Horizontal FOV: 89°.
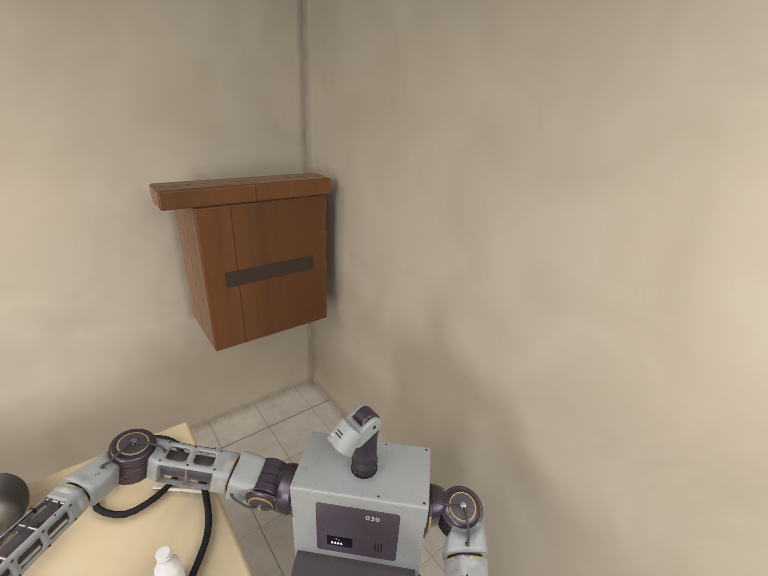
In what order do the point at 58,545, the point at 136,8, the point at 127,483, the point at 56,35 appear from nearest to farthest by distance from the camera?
the point at 127,483 < the point at 58,545 < the point at 56,35 < the point at 136,8

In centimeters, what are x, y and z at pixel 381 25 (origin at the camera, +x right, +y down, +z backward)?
(-1.0, -103.1, -153.2)

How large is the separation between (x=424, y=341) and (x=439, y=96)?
100.1cm

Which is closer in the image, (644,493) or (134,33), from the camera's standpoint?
(644,493)

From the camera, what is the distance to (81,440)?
2.080m

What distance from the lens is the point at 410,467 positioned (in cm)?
101.9

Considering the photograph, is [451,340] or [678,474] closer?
[678,474]

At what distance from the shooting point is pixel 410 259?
5.636 feet

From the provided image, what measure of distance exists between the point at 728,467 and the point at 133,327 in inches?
94.59

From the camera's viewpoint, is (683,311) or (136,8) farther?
(136,8)

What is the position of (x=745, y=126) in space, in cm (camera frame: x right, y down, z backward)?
(73.0, -32.6, -78.8)

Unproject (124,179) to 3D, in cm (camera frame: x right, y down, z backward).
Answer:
(-117.1, -48.9, -176.0)

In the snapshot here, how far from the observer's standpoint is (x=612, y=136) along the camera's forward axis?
38.62 inches

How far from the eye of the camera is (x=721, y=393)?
0.923 metres

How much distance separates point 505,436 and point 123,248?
1907 mm

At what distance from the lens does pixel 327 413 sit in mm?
2661

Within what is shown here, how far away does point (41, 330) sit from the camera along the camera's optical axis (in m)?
1.784

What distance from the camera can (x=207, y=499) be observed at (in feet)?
4.096

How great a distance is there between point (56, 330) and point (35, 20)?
1.265 metres

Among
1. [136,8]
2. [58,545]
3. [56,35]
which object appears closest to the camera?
[58,545]

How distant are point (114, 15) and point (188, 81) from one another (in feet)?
1.054

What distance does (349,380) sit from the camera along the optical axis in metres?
2.466

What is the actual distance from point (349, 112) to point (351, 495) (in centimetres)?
159.3
